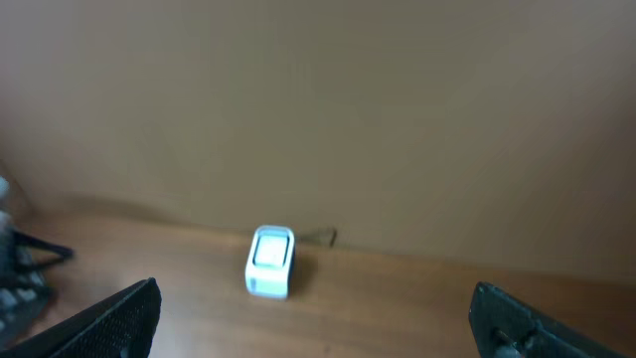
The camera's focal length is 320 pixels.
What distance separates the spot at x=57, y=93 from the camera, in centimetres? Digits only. 68.7
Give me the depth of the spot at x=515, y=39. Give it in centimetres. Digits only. 44.1
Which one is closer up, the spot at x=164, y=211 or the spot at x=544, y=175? spot at x=544, y=175
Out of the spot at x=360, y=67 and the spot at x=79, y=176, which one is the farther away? spot at x=79, y=176
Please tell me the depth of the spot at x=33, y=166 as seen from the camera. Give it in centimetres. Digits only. 86.2
